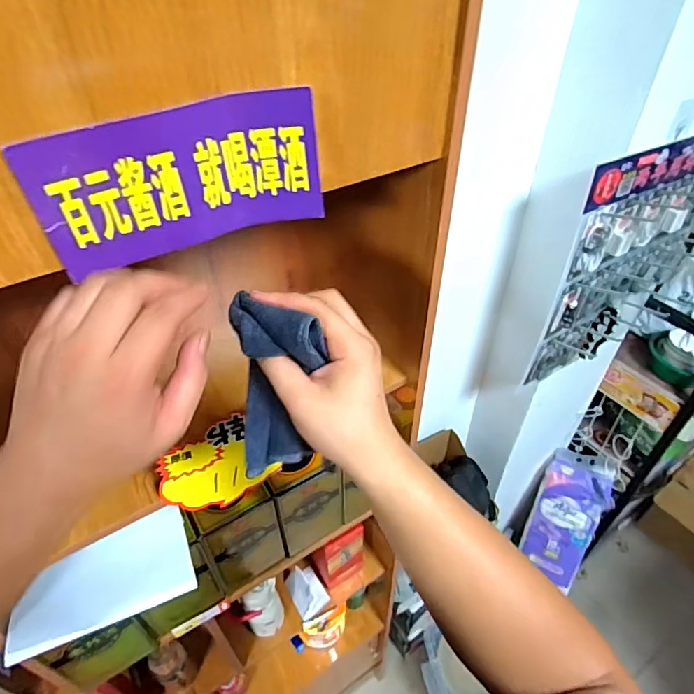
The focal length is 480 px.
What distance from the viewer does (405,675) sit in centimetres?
168.5

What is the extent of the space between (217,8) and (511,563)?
0.442 meters

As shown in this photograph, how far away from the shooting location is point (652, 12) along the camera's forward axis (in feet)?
2.466

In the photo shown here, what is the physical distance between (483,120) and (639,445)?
3.908ft

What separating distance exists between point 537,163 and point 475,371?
59.5 centimetres

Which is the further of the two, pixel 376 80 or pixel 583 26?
pixel 583 26

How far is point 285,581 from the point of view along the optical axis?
112.2 centimetres

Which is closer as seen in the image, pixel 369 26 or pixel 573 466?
pixel 369 26

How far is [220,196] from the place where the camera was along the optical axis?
1.209ft

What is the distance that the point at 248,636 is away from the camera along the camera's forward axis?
3.405ft

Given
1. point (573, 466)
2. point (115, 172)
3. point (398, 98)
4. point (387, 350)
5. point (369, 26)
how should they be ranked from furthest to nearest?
1. point (573, 466)
2. point (387, 350)
3. point (398, 98)
4. point (369, 26)
5. point (115, 172)

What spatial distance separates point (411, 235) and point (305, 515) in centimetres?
48.8

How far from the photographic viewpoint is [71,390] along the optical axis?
0.273 meters

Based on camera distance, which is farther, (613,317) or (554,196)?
(613,317)

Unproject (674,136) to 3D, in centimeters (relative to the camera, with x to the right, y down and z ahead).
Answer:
(61.9, -39.8, 90.8)

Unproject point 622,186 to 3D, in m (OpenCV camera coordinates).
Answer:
(0.516, -0.300, 0.898)

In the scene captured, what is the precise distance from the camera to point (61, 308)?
295mm

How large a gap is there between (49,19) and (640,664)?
2424 millimetres

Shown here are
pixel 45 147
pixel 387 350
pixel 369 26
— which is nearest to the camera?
pixel 45 147

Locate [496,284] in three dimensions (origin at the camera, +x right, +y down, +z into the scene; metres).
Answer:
(0.366, -0.153, 1.177)

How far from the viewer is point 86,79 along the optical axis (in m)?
0.285

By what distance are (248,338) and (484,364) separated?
114.7cm

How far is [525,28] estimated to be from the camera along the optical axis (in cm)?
88.9
